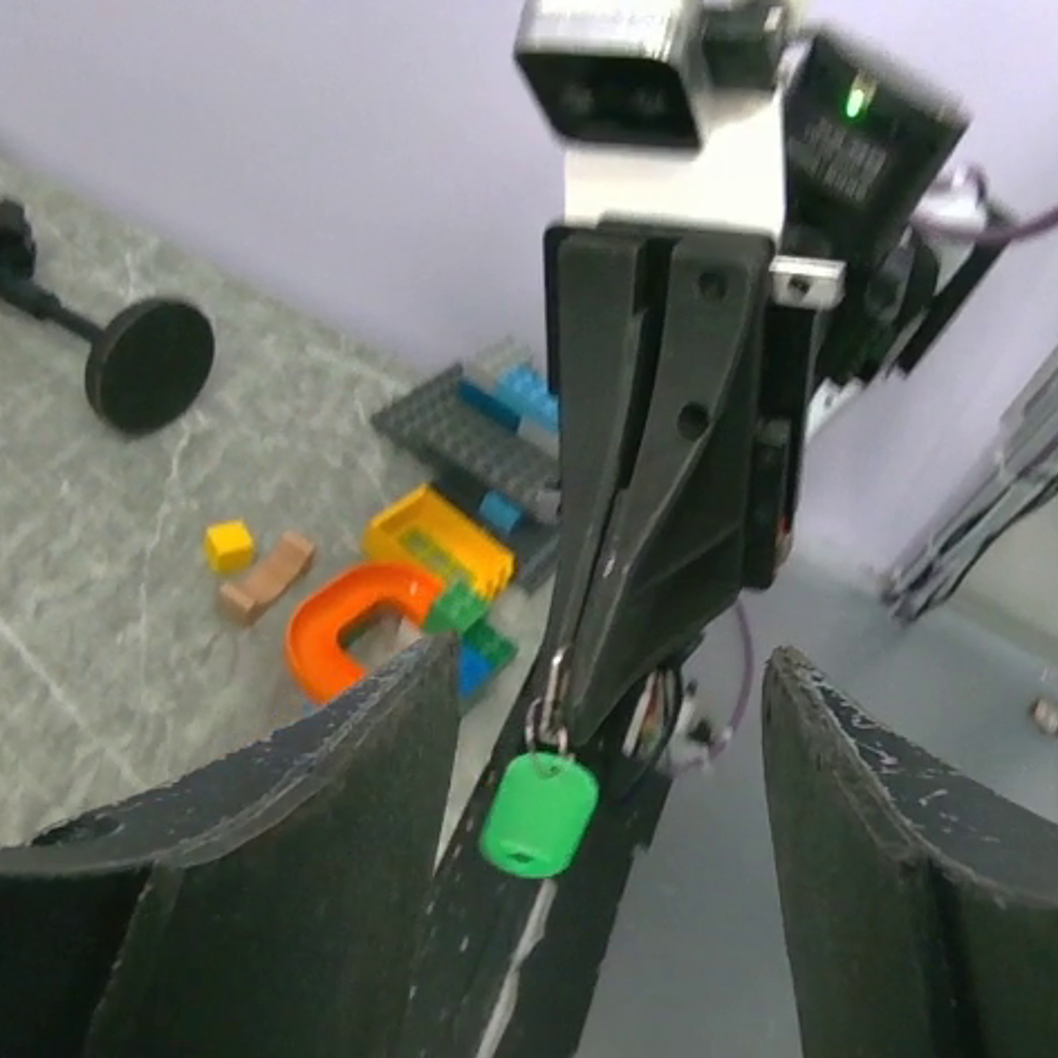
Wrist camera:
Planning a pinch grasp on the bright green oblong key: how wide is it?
2.3 centimetres

